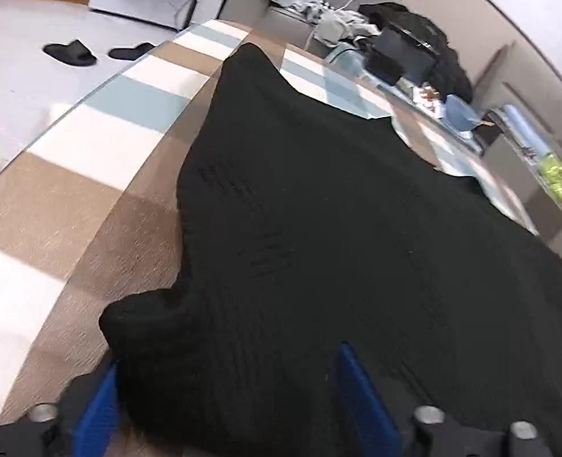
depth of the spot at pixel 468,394 about 7.3 in
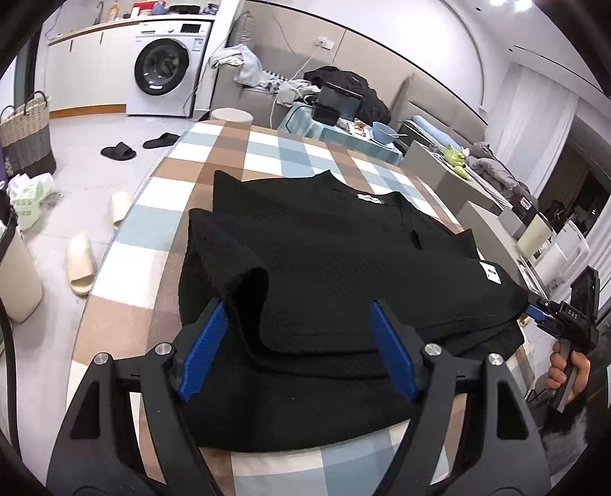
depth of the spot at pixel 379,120 about 64.1 in
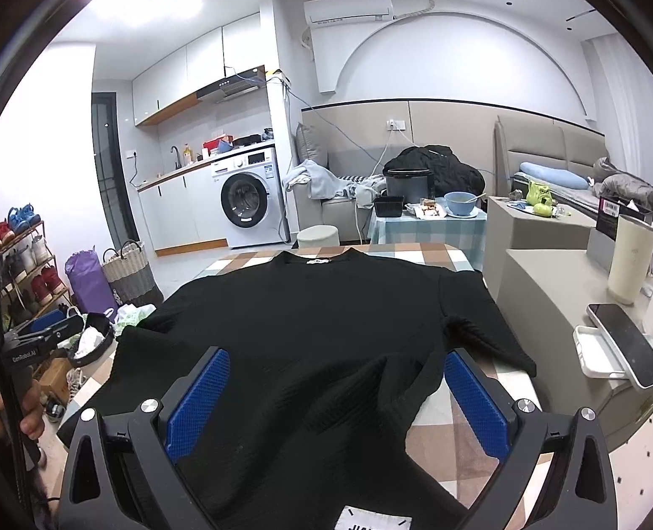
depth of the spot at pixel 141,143 about 90.5 in
